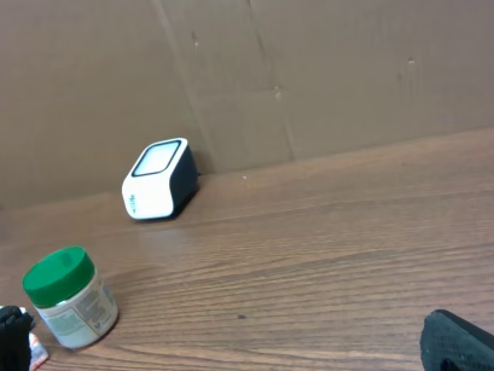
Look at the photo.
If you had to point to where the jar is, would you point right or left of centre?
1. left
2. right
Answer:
1.
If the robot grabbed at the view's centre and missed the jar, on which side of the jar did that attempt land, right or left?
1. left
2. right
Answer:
2.
